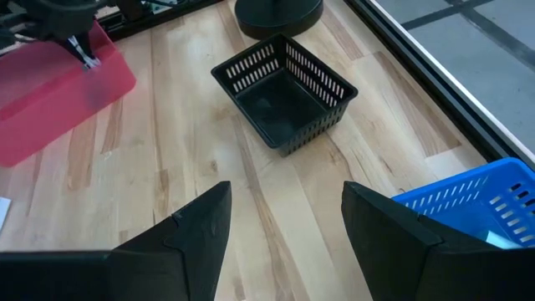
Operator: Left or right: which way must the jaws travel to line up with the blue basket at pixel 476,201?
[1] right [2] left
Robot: 1
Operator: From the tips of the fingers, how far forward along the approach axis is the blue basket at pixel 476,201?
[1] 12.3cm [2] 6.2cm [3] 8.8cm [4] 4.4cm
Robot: 1
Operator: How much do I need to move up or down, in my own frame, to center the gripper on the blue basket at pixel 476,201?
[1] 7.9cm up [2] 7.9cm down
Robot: 2
